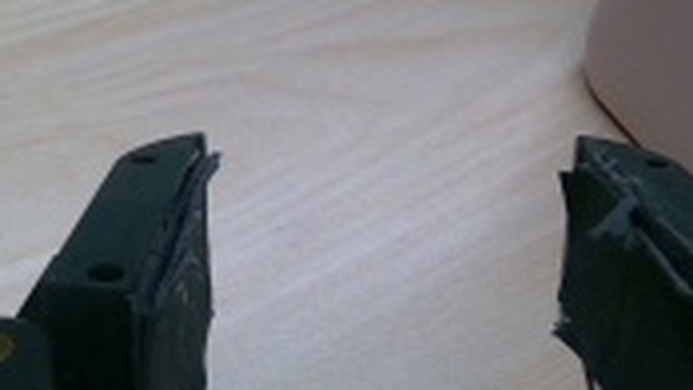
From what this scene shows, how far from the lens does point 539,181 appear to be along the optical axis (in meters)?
0.201

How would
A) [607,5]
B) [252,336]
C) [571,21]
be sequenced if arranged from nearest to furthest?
[252,336]
[607,5]
[571,21]

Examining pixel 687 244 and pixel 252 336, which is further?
pixel 252 336

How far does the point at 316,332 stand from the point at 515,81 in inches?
3.45

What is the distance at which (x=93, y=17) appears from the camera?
0.217m

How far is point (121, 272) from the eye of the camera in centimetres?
7.6

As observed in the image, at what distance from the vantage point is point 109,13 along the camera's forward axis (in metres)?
0.218

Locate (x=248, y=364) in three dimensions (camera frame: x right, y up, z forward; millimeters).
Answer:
(-19, -32, 167)

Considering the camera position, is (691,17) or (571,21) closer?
(691,17)

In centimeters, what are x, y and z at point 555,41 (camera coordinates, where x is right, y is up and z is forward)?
(5.5, 4.1, 22.9)

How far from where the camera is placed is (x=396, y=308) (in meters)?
0.178

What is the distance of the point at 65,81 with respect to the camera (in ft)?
0.667

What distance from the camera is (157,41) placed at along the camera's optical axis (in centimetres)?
21.4

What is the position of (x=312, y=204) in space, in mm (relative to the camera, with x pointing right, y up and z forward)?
(-8, -2, 190)

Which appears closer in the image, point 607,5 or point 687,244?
point 687,244

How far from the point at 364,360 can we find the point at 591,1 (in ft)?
0.422

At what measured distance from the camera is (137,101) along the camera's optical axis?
0.662ft

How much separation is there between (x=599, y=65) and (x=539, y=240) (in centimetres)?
4.8

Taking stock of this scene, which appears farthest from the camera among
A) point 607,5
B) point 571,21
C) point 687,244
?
point 571,21

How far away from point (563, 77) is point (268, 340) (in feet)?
0.345

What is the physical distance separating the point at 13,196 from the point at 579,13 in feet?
0.504

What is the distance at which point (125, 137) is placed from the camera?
19.5cm
